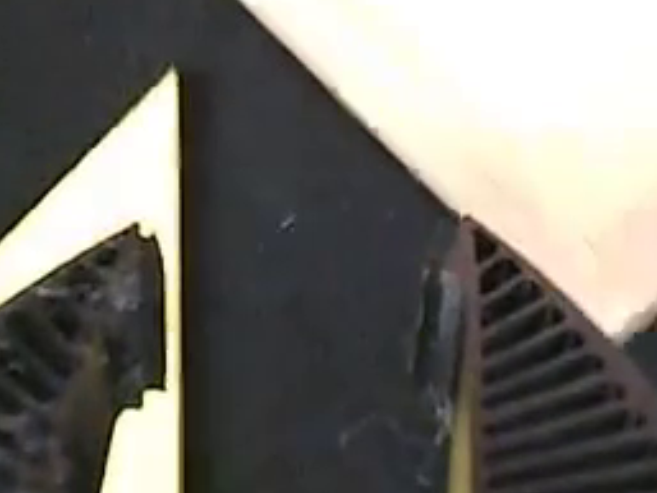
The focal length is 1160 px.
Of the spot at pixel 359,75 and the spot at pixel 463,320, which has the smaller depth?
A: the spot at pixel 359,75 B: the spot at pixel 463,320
B: the spot at pixel 463,320

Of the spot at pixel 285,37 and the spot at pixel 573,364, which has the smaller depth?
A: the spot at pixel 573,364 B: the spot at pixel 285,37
A: the spot at pixel 573,364

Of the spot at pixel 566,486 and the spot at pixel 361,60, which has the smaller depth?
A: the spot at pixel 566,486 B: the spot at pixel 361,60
A: the spot at pixel 566,486

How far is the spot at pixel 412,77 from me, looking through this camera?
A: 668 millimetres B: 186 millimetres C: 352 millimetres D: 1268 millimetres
B: 186 millimetres

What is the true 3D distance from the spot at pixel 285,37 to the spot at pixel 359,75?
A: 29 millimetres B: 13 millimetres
B: 13 millimetres

